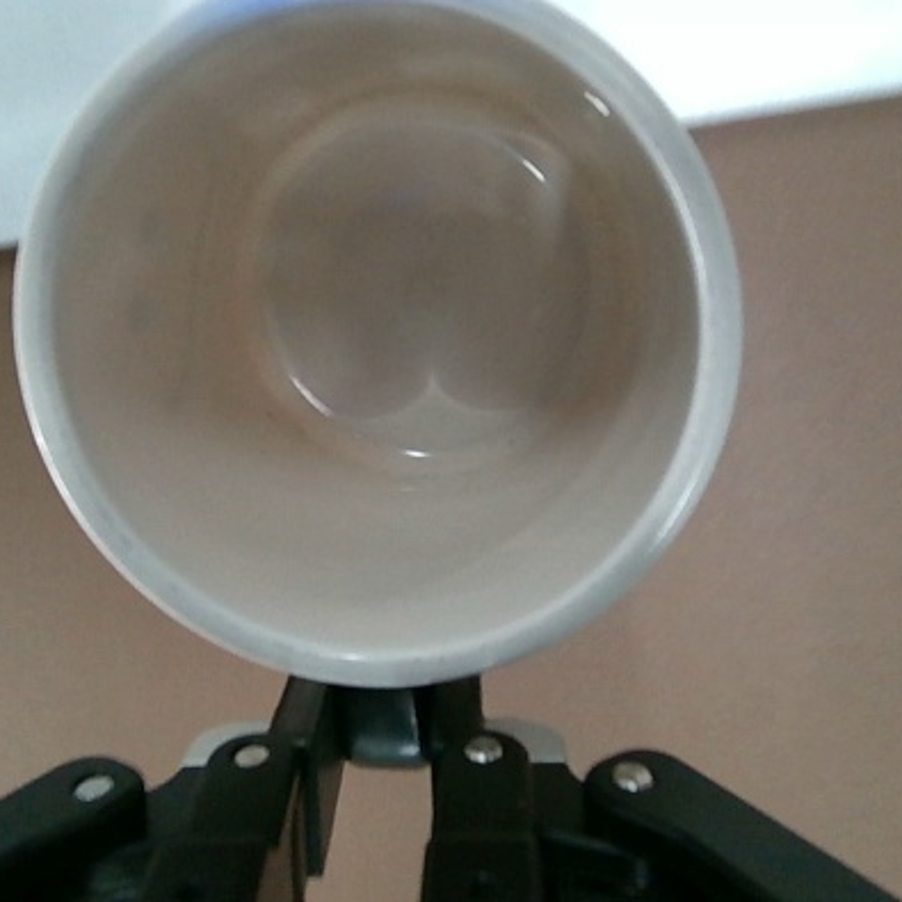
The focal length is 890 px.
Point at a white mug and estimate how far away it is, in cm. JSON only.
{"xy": [380, 307], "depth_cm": 19.9}
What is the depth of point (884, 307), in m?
0.242
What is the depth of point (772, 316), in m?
0.247
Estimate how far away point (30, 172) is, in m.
0.273
